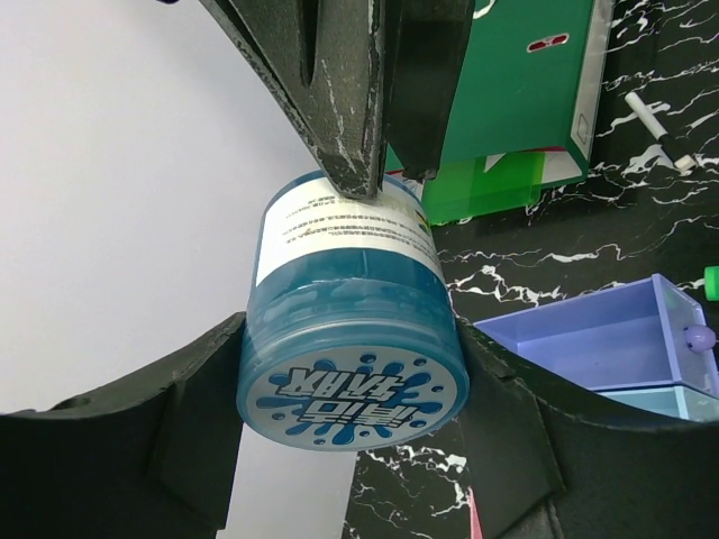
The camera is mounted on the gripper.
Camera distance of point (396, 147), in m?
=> 0.198 metres
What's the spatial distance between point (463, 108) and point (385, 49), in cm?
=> 40.9 centimetres
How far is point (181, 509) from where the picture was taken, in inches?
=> 3.6 inches
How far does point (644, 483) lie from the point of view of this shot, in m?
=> 0.054 metres
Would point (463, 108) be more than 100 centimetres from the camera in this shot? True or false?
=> false
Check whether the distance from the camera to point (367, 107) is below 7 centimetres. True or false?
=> false
